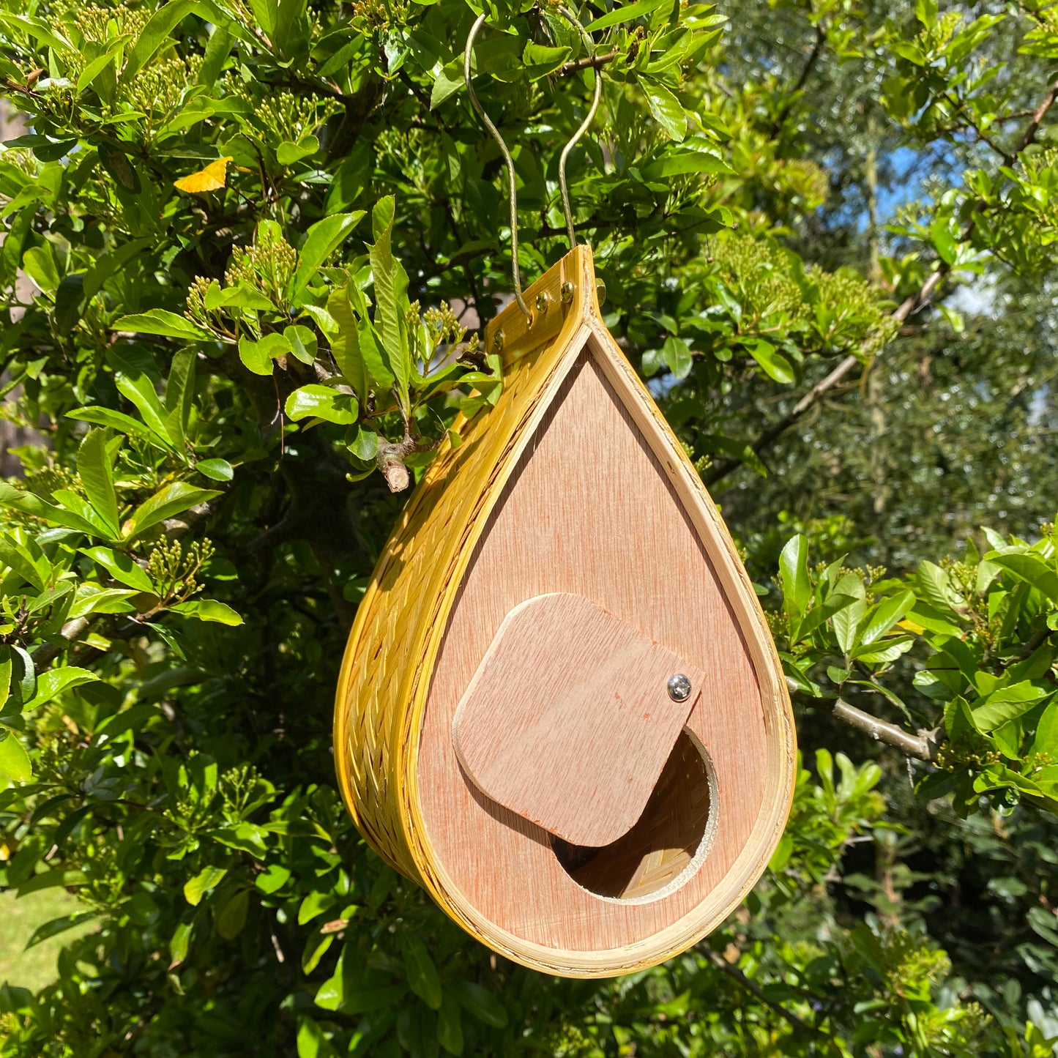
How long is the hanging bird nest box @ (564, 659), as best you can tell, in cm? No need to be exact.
31 centimeters

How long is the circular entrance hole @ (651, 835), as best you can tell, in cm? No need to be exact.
6 centimeters

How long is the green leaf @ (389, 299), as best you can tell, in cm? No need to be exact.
6 centimeters

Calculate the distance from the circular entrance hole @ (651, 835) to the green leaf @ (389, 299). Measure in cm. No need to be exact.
22 centimeters

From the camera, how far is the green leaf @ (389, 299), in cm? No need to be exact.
35 centimeters

